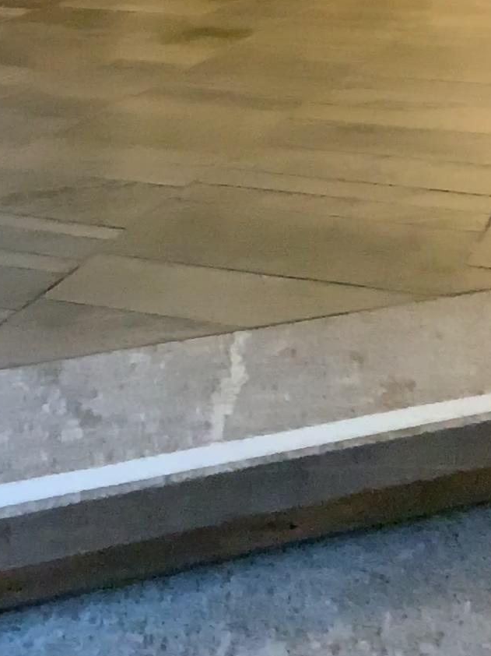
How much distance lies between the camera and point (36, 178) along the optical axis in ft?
8.16

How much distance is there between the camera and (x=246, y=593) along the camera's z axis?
149 centimetres

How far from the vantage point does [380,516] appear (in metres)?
1.62

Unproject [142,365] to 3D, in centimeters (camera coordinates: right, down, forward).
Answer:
(-14, 5, 172)

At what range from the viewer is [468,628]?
1.43 metres

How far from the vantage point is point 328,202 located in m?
2.32

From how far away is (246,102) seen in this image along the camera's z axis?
303 centimetres

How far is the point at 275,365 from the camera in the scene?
1.71m

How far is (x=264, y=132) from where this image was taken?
2.78 metres

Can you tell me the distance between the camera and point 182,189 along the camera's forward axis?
7.87 feet

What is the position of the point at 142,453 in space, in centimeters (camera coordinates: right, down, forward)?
(-12, 15, 150)

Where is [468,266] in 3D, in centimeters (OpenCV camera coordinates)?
(36, -10, 202)
